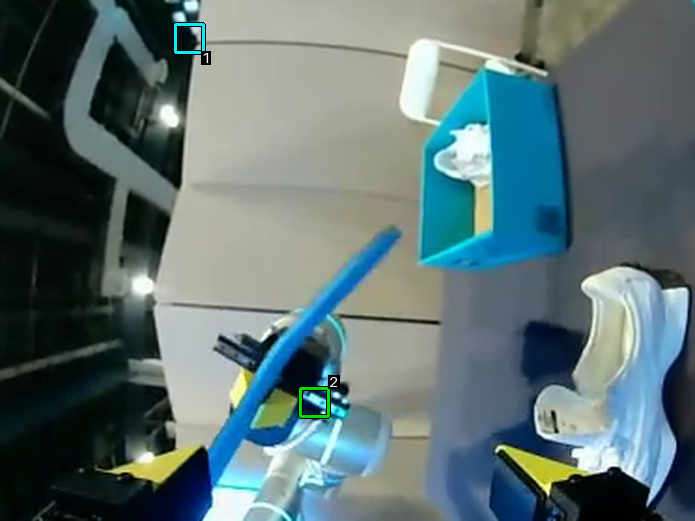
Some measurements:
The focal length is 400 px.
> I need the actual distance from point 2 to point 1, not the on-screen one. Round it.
Best guess: 19 feet.
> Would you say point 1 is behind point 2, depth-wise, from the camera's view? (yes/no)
Yes.
